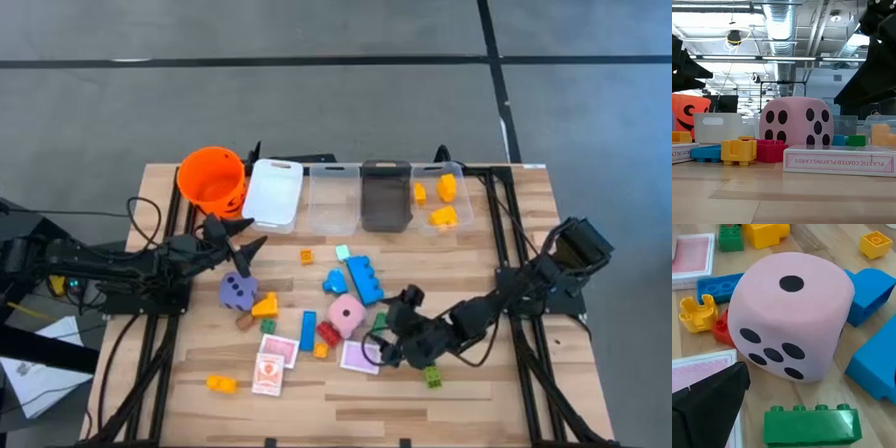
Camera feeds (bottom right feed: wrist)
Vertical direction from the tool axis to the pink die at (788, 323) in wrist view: up
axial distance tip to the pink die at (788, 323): 2 cm
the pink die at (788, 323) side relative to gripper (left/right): left
